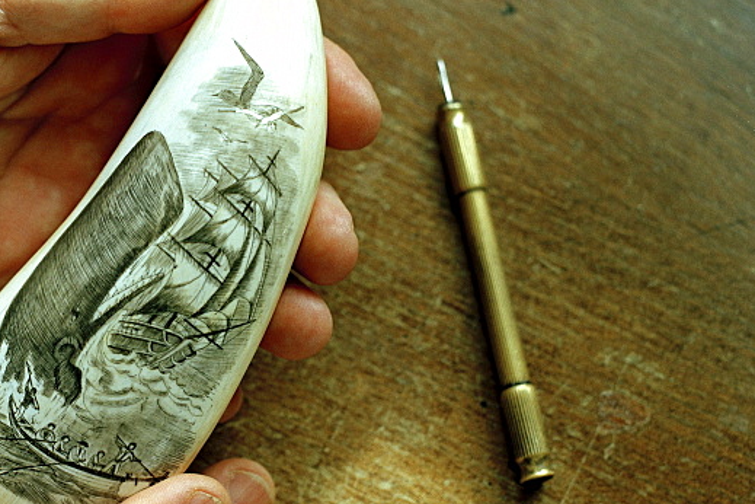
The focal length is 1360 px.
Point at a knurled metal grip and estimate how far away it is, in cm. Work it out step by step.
Pixel: (492, 296)
Edge pixels: (448, 101), (536, 479)
Apparent size = √((536 - 448)² + (479 - 101)²) = 388 px
True size ≈ 10.1 cm
Distance = focal length · true size / apparent size = 1360 · 10.1 / 388 = 35.4 cm
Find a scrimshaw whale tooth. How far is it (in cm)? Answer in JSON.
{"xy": [137, 284], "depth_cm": 30.2}
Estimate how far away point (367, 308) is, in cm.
36.5
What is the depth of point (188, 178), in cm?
30.1
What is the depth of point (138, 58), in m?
0.364
